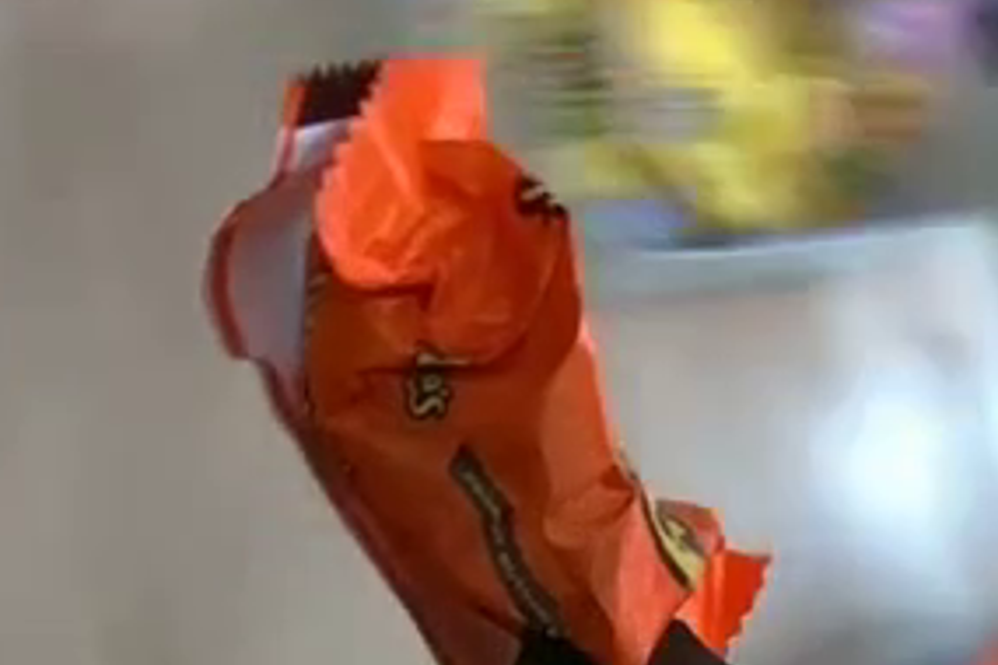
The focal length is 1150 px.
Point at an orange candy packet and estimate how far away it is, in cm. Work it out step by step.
Location: (393, 264)
Edge pixels: (320, 477), (582, 322)
Span in pixels = √((582 - 320)² + (477 - 322)²) = 304 px
Real span ≈ 2.8 cm
Depth = focal length × real span / span in pixels = 1150 × 2.8 / 304 = 10.6 cm
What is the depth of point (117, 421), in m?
0.261
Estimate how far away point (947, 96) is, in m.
0.352
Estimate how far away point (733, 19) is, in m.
0.306
